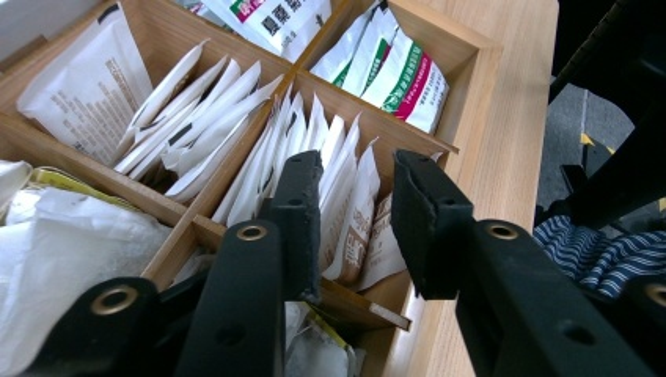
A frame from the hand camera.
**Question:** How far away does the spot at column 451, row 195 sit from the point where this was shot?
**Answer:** 78 mm

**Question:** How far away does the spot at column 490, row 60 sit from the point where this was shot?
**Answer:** 166 mm

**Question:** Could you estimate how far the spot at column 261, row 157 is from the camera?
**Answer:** 110 mm

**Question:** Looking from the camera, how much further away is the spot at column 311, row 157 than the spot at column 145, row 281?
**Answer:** 35 mm

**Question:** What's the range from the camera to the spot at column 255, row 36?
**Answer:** 137 mm

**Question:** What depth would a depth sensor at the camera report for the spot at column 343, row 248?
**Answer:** 118 mm

